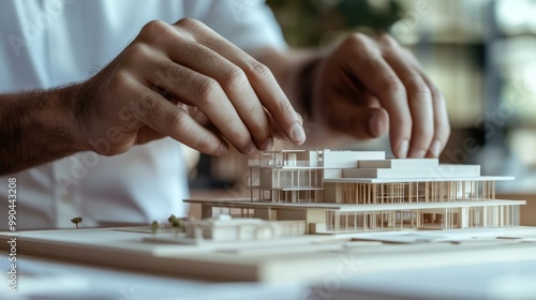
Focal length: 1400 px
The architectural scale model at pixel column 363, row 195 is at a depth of 82.6 centimeters.
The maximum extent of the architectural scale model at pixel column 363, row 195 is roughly 20.0 centimeters.
